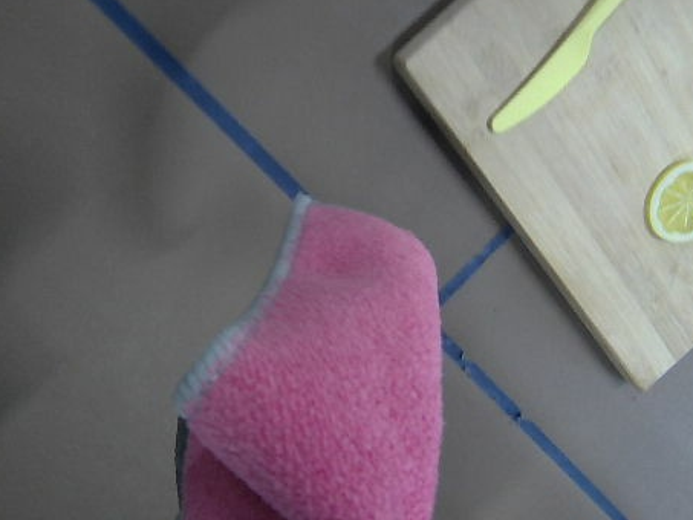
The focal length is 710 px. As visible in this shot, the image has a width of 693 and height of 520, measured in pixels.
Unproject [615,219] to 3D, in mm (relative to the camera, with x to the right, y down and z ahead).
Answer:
(180, -27, 482)

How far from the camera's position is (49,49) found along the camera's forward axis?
345 millimetres

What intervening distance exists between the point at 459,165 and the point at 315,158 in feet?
0.312

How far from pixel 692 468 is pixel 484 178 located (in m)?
0.363

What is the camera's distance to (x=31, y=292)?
1.263 ft

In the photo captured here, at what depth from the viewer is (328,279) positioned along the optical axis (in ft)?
0.623

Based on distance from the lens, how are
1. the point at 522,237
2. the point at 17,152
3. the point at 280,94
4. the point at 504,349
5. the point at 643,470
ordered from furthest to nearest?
the point at 643,470, the point at 504,349, the point at 522,237, the point at 280,94, the point at 17,152

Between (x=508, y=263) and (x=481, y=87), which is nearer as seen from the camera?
(x=481, y=87)

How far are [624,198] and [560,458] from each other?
21.6cm

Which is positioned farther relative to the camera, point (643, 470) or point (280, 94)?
point (643, 470)

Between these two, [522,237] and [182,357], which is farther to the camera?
[522,237]

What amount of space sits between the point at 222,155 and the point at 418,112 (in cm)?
12.0

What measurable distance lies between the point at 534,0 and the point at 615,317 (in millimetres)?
234

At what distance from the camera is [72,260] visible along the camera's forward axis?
387 millimetres

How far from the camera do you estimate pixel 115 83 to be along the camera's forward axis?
36.1 centimetres

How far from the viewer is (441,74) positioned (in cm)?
40.2

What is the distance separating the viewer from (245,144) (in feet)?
1.296

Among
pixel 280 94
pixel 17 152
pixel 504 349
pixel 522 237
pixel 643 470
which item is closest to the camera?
pixel 17 152

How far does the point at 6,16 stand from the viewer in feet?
1.095

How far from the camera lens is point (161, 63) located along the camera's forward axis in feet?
1.198

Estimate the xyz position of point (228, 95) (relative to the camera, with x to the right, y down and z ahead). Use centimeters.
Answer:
(-6.4, -9.0, 38.3)

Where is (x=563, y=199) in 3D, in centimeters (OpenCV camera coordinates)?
(14.0, -3.9, 46.2)

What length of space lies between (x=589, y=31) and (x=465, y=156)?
103mm
